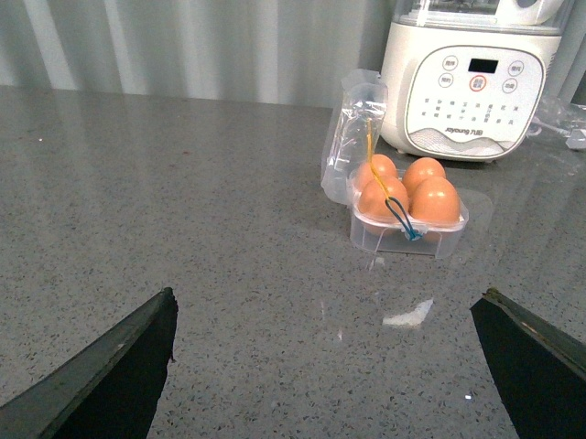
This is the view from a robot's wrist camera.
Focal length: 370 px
Query: Give your best guess for how wide the egg at (434, 205) is. Roughly is fine.
Result: Around 4 cm
